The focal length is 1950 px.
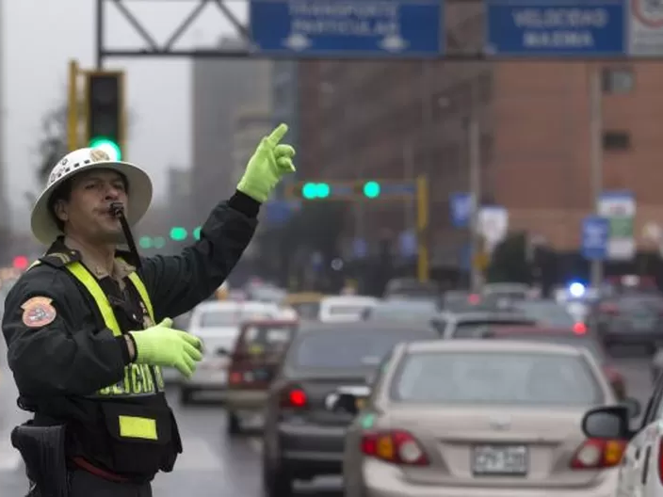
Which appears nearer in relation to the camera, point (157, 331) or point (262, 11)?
point (157, 331)

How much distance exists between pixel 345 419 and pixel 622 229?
4659 centimetres

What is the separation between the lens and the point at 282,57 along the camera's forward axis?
28670mm

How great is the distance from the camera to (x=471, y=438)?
36.4 feet

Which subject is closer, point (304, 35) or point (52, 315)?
point (52, 315)

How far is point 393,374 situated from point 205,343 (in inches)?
713

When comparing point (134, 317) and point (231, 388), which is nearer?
point (134, 317)

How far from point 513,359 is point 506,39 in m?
18.4

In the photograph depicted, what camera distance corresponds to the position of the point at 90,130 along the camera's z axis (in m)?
18.2

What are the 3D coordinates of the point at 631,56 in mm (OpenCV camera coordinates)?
(4545, -2904, 29625)

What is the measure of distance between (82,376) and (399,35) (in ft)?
80.0

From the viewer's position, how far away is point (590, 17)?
2973 centimetres

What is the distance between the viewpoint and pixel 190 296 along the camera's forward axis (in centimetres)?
599

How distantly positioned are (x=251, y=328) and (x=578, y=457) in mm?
14251

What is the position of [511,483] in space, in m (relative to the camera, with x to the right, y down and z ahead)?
(1.02, 1.33, 11.10)

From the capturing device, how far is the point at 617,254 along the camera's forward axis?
60436 mm

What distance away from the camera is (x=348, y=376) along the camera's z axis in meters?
16.5

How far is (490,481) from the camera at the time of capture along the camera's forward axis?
11.1 m

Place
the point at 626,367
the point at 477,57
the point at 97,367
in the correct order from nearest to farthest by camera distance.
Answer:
the point at 97,367 → the point at 477,57 → the point at 626,367

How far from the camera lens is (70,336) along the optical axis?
5306 millimetres

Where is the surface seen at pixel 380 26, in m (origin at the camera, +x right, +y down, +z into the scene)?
(0.74, -3.31, 29.13)

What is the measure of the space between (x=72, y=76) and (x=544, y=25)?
510 inches

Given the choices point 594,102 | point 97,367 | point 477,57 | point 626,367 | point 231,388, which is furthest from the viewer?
point 594,102
